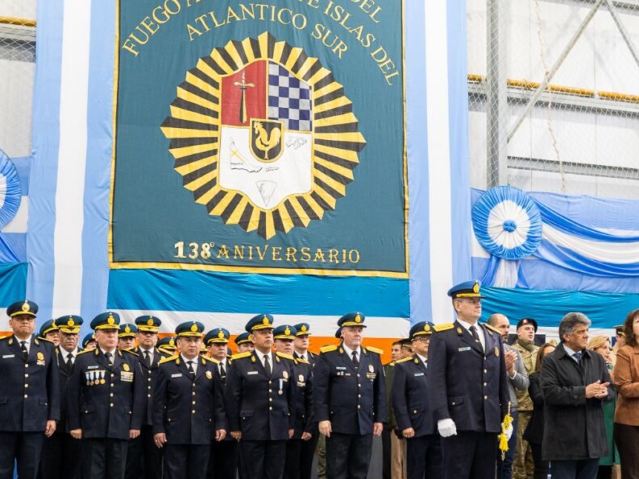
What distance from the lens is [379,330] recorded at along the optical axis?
557 inches

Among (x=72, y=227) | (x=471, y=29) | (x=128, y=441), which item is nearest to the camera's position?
(x=128, y=441)

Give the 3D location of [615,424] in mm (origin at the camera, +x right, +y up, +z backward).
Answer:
(1959, -1230, -7293)

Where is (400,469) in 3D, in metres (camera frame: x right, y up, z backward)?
(0.83, -2.38, -11.54)

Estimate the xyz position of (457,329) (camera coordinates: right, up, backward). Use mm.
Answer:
(860, -563, -6934)

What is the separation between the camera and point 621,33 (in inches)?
660

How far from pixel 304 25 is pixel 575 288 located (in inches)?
206

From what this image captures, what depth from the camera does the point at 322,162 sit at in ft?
46.9

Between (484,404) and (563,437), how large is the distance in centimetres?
67

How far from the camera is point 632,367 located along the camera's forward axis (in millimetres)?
7285

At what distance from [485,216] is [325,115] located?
8.41ft

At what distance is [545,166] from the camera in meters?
16.2

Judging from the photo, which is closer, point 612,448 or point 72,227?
point 612,448

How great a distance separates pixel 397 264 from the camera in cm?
1430

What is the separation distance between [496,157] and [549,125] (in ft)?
4.26

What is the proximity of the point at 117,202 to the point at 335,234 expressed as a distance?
2729mm

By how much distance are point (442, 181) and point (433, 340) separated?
7821mm

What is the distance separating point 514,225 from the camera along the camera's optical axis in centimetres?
1508

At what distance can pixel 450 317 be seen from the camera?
569 inches

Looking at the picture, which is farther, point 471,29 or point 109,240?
point 471,29

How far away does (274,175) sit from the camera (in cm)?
1410

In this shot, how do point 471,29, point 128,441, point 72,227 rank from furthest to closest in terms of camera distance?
1. point 471,29
2. point 72,227
3. point 128,441

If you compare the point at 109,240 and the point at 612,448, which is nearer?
the point at 612,448
